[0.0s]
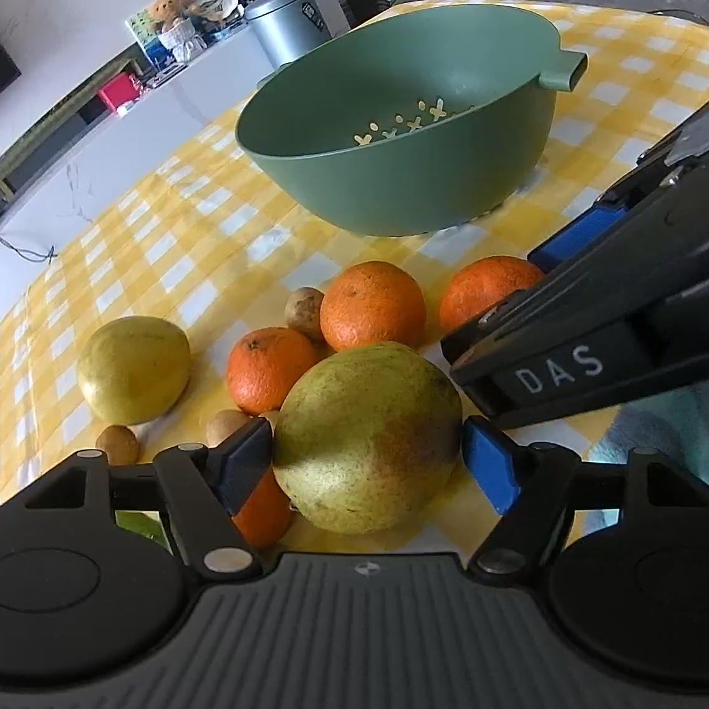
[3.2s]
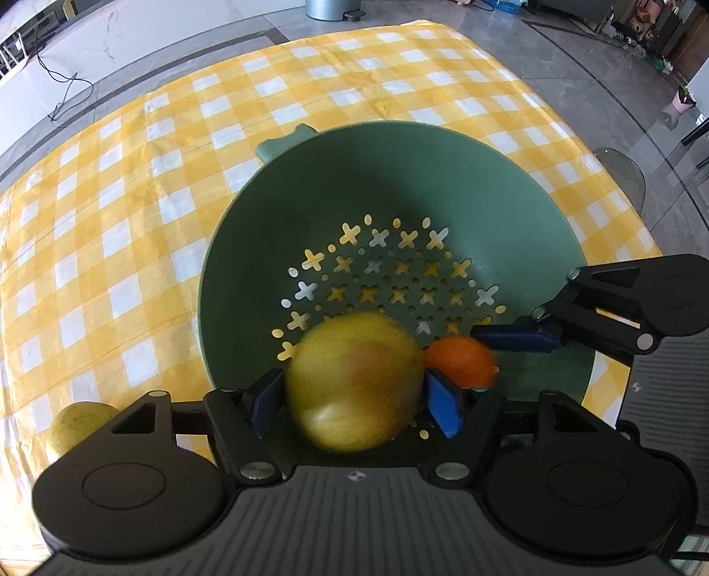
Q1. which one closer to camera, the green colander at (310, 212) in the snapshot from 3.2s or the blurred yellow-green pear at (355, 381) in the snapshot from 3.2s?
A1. Closer: the blurred yellow-green pear

